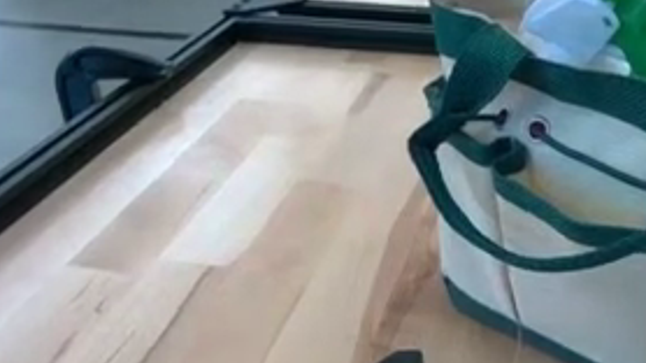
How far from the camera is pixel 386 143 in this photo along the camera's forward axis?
53.6cm

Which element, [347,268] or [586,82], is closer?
[586,82]

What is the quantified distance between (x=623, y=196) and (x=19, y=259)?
0.34m

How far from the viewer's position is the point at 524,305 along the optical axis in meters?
0.32

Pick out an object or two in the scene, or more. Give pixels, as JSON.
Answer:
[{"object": "green spray bottle", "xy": [642, 12]}]

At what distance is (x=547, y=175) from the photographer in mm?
268

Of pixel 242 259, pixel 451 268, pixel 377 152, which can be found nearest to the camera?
pixel 451 268

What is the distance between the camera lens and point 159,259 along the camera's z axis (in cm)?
43.8

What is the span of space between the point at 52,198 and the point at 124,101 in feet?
0.37

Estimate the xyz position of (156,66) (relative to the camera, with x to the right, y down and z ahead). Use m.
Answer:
(-0.120, -0.085, 0.622)

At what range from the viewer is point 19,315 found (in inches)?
16.01

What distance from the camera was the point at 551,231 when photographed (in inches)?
10.88

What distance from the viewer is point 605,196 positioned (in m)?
0.25

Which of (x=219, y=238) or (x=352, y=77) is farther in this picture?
(x=352, y=77)

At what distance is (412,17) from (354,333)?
1.401 ft

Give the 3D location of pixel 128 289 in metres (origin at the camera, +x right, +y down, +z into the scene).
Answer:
(-0.097, 0.057, 0.417)

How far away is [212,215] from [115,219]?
5.5 centimetres

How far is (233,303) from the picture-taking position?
15.65 inches
